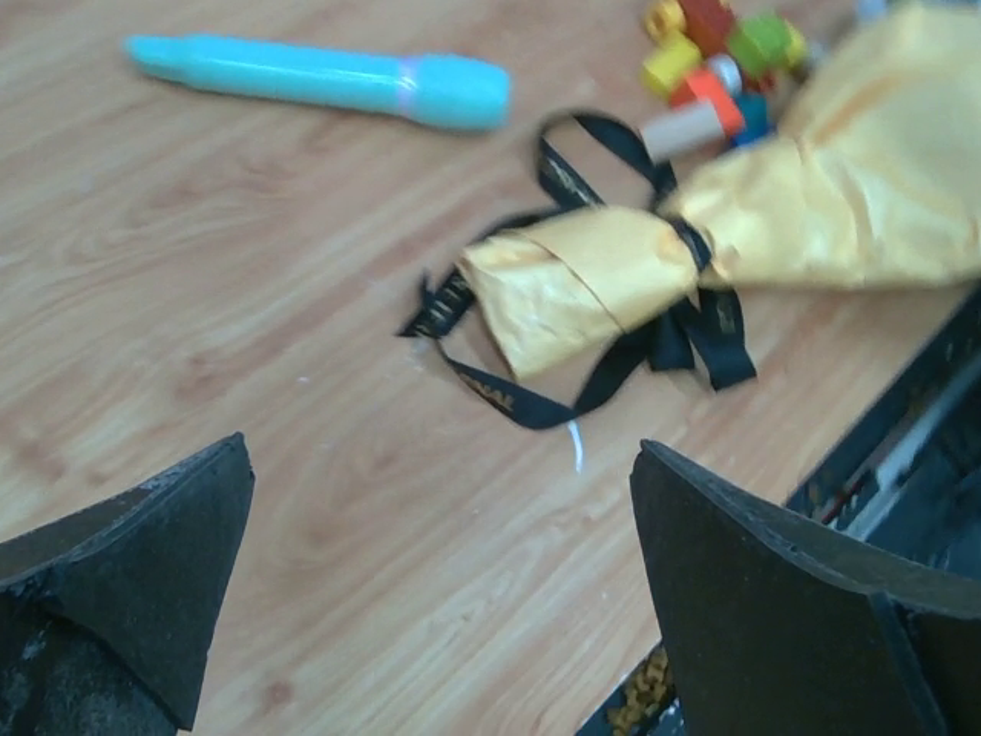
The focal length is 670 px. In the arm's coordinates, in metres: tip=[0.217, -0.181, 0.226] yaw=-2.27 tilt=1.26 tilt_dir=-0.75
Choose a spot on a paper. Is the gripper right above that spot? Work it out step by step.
Paper: at (911, 184)
Going straight down, the gripper lands at: (378, 553)
Error right in the picture ≈ 0.306 m
Error up in the picture ≈ 0.214 m
Picture right, in the arm's axes = (cos(yaw), sin(yaw)) = (cos(-2.27), sin(-2.27)) = (-0.644, -0.765)
Picture up, in the arm's axes = (-sin(yaw), cos(yaw)) = (0.765, -0.644)
Move = error right × picture right + error up × picture up = 0.306 × (-0.644, -0.765) + 0.214 × (0.765, -0.644) = (-0.033, -0.372) m
New position = tip + move = (0.217, -0.181) + (-0.033, -0.372) = (0.184, -0.553) m
Length of the move = √((-0.033)² + (-0.372)²) = 0.373 m
Lined up (within 0.02 m)? 0.373 ≥ 0.02, so no
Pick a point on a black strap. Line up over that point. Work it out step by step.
Black strap: at (699, 325)
Going straight down, the gripper lands at: (378, 553)
Error right in the picture ≈ 0.183 m
Error up in the picture ≈ 0.133 m
Picture right, in the arm's axes = (cos(yaw), sin(yaw)) = (cos(-2.27), sin(-2.27)) = (-0.644, -0.765)
Picture up, in the arm's axes = (-sin(yaw), cos(yaw)) = (0.765, -0.644)
Move = error right × picture right + error up × picture up = 0.183 × (-0.644, -0.765) + 0.133 × (0.765, -0.644) = (-0.016, -0.226) m
New position = tip + move = (0.217, -0.181) + (-0.016, -0.226) = (0.201, -0.407) m
Length of the move = √((-0.016)² + (-0.226)²) = 0.227 m
Lined up before the move (within 0.02 m)? 0.227 ≥ 0.02, so no
